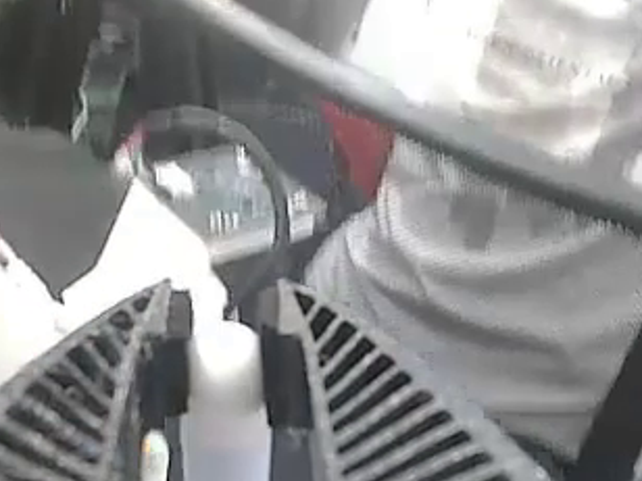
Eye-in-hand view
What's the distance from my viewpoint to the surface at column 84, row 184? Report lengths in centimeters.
Looks like 74.9 centimeters.

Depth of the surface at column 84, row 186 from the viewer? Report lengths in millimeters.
Around 745 millimeters.

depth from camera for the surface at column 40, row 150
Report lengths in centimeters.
It's about 78.2 centimeters away.

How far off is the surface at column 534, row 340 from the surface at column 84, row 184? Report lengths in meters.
Somewhere around 0.376 meters.

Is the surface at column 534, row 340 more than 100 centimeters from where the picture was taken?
no

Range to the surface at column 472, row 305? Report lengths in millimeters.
Maybe 772 millimeters.

